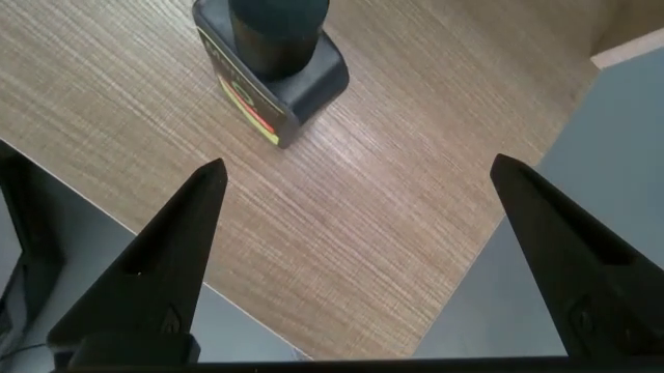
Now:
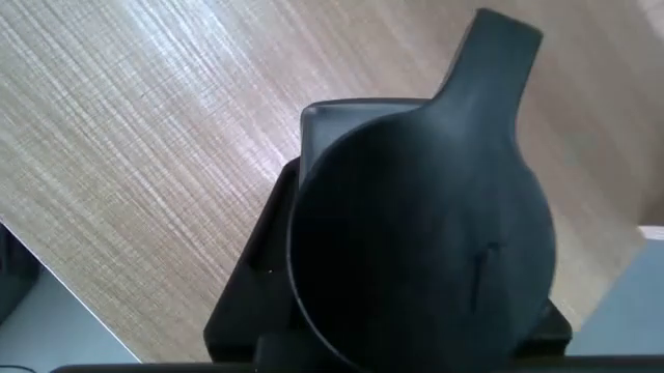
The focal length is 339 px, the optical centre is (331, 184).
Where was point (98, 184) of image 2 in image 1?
[51, 79]
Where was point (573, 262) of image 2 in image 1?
[527, 101]
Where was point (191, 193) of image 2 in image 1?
[140, 76]
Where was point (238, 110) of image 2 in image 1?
out of view
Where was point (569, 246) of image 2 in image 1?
[521, 86]
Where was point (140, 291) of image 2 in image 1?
[112, 170]
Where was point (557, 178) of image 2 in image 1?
[499, 19]
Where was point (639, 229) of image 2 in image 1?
[591, 60]
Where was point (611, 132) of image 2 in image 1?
out of view
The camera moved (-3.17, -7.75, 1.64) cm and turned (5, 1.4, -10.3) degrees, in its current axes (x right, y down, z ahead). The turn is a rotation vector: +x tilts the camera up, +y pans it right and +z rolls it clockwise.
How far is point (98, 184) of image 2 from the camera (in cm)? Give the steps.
In image 1: (51, 79)
Lens distortion: small
With the camera's turn undone = (51, 79) rotated by (-5, -1.4, 10.3) degrees = (66, 61)
Parallax in y = 61 - 184 = -123 px
Pixels from centre = 61 - 184 = -123 px
Depth = (focal length * move down - pixels from centre * move ahead) / parallax = (339 * (-7.75) - (-123) * 1.64) / (-123) = (-2627.25 - (-201.72)) / (-123) = -2425.53 / (-123) = 19.7 cm
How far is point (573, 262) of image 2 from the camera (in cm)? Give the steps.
In image 1: (527, 101)
Lens distortion: small
With the camera's turn undone = (527, 101) rotated by (-5, -1.4, 10.3) degrees = (522, 167)
Parallax in y = 167 - 262 = -95 px
Pixels from centre = 167 - 184 = -17 px
Depth = (focal length * move down - pixels from centre * move ahead) / parallax = (339 * (-7.75) - (-17) * 1.64) / (-95) = (-2627.25 - (-27.88)) / (-95) = -2599.37 / (-95) = 27.4 cm
